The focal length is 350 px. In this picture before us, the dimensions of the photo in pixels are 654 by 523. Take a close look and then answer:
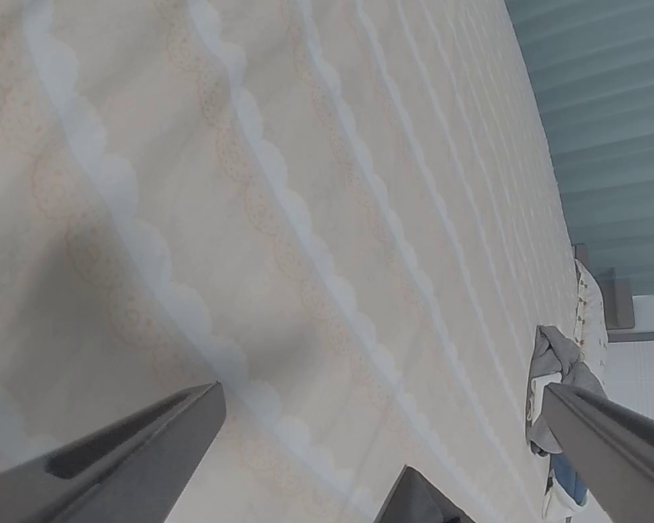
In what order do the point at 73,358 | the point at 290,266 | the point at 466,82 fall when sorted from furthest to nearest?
the point at 466,82 → the point at 290,266 → the point at 73,358

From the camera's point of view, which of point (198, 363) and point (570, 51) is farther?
point (570, 51)

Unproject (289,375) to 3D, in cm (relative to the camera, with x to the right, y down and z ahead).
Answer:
(-2.0, 5.8, 17.4)

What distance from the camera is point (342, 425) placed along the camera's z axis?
199 mm

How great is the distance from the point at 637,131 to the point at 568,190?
0.402m

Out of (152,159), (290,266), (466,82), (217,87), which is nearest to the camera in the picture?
(152,159)

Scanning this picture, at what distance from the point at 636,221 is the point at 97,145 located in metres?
1.835

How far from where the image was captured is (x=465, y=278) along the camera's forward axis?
0.339m

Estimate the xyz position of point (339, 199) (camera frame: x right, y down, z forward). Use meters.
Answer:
(0.007, -0.037, 0.208)

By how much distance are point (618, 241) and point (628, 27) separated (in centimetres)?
97.8

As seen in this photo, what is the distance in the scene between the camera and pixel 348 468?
199mm

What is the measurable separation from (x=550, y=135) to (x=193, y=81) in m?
1.527

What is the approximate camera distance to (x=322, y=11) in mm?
199

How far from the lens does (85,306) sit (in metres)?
0.110

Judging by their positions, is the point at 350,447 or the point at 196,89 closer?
the point at 196,89

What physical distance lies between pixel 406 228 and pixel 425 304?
6.6cm

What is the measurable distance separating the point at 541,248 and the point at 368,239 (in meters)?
0.632

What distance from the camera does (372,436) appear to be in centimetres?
21.8

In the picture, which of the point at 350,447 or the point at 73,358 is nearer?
the point at 73,358

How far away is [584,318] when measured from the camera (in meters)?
1.056

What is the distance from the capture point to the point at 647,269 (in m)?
1.283

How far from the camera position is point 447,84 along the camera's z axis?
1.128 ft

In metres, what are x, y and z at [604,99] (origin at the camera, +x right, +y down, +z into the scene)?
(1.064, -0.619, 0.991)
